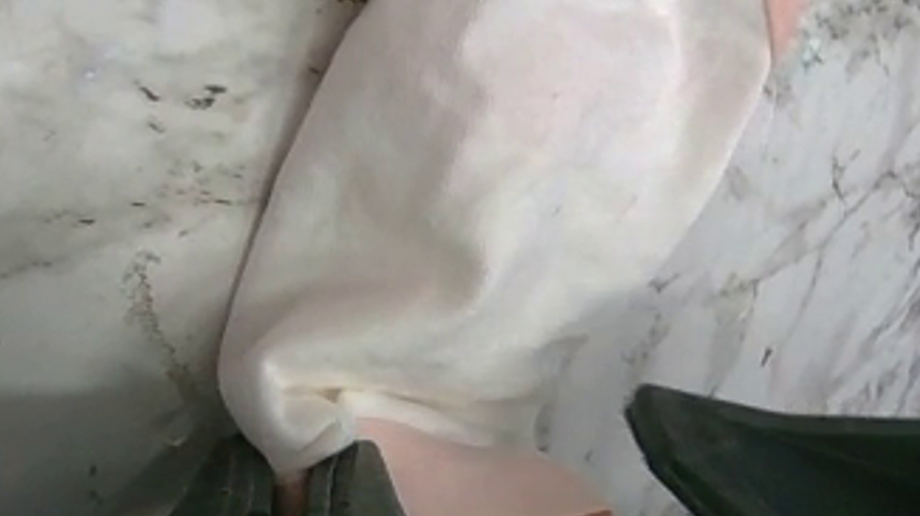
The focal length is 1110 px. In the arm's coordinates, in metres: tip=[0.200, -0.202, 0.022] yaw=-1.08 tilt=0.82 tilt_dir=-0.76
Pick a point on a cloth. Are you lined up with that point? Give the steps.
Cloth: at (526, 119)
Spot straight below the gripper: (242, 422)
Gap right in the image ≈ 0.032 m
Gap up in the image ≈ 0.043 m
Image right, in the arm's axes = (cos(yaw), sin(yaw)) = (cos(-1.08), sin(-1.08)) = (0.471, -0.882)
Image up, in the arm's axes = (-sin(yaw), cos(yaw)) = (0.882, 0.471)
Move = gap right × image right + gap up × image up = 0.032 × (0.471, -0.882) + 0.043 × (0.882, 0.471) = (0.053, -0.008) m
Target = tip + move = (0.200, -0.202) + (0.053, -0.008) = (0.253, -0.210) m
Length of the move = √(0.053² + (-0.008)²) = 0.054 m
Lined up (within 0.02 m)? 0.054 ≥ 0.02, so no
